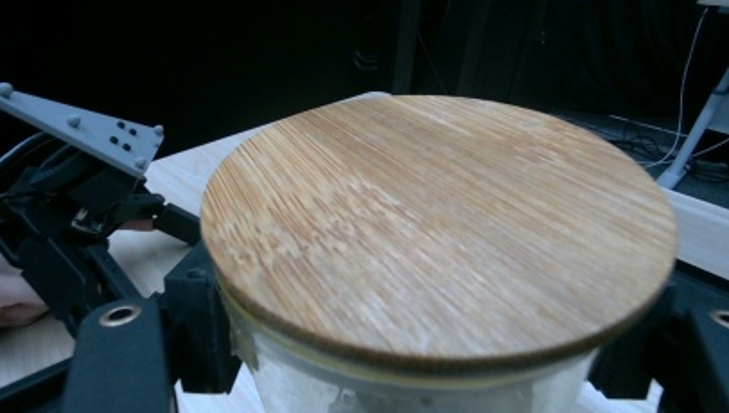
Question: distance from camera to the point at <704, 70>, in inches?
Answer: around 62.0 in

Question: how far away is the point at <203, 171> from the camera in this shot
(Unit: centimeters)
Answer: around 43.3 cm

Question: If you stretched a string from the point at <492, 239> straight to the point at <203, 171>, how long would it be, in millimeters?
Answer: around 419 mm

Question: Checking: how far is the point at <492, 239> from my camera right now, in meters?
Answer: around 0.068 m

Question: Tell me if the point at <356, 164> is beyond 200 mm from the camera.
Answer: no

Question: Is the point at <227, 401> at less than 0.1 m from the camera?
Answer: no

